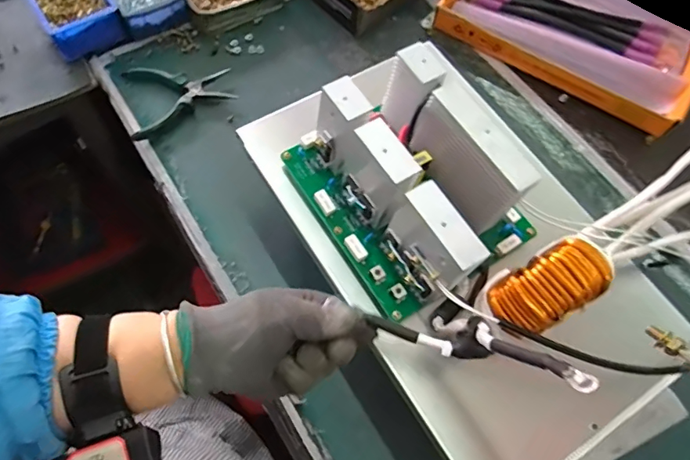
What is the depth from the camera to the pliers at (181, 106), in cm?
62.8
